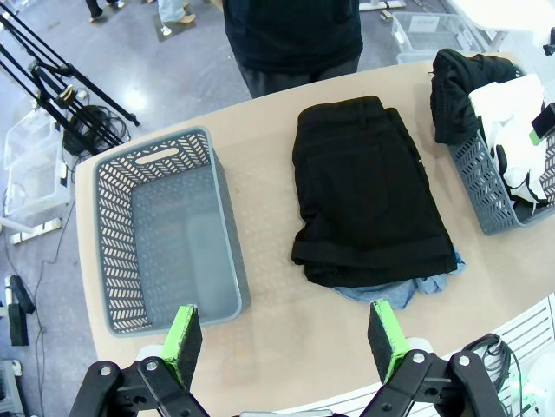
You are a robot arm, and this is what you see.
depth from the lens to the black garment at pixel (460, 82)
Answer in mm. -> 449 millimeters
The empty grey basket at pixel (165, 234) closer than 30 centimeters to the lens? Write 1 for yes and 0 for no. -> 0
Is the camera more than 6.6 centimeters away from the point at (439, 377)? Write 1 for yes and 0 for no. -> 1
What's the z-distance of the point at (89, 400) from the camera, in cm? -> 7 centimeters
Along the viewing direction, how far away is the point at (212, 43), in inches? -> 70 inches
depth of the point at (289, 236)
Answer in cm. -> 55 centimeters
